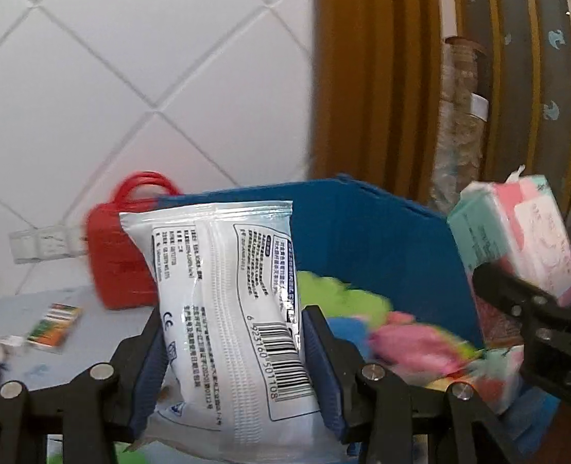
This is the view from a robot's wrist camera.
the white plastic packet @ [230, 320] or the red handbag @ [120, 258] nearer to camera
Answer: white plastic packet
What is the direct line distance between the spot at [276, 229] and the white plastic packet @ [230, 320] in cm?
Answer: 4.5
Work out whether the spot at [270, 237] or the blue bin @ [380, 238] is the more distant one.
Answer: blue bin @ [380, 238]
